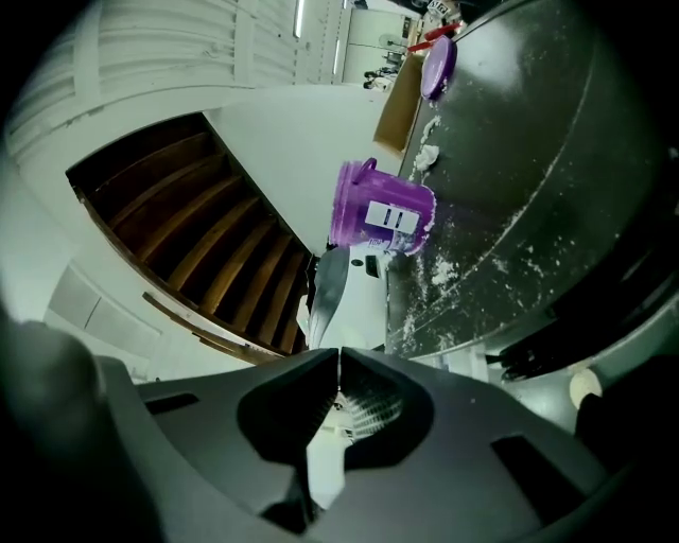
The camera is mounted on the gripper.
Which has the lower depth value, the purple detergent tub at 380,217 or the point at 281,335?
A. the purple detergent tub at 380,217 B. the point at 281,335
A

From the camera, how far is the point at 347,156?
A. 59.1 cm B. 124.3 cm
B

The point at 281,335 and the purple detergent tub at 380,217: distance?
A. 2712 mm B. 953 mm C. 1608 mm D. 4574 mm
C

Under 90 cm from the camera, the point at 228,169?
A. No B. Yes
A

